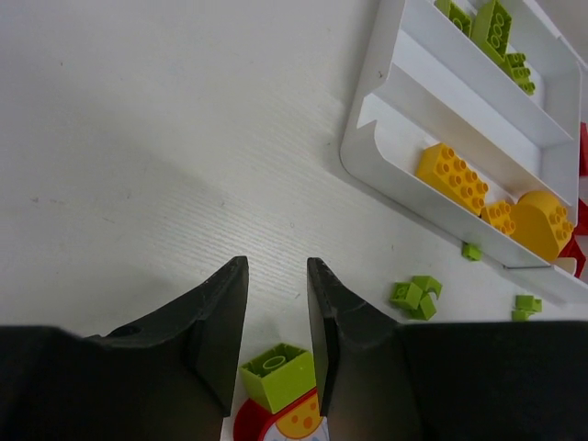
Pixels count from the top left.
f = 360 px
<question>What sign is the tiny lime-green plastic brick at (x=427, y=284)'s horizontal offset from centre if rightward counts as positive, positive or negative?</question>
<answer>Positive.</answer>
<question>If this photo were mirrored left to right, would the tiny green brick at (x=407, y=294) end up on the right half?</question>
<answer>No.</answer>
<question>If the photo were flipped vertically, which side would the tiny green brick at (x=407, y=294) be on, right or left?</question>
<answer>Right.</answer>
